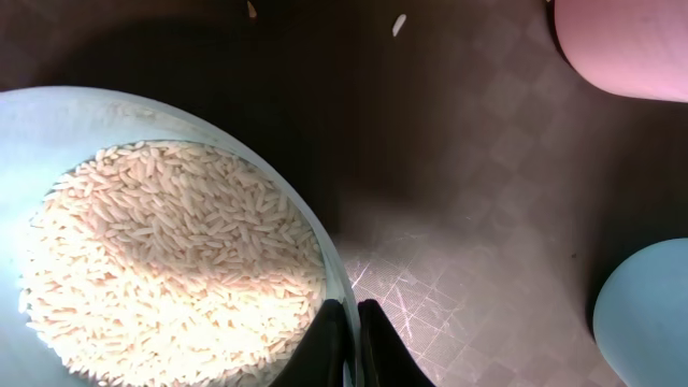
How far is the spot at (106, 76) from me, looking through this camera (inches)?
4.3
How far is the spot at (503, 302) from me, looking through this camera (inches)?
5.0
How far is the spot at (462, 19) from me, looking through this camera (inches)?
4.3
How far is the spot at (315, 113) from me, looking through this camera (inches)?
4.5
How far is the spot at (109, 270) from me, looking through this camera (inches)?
4.3
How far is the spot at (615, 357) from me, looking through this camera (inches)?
4.5
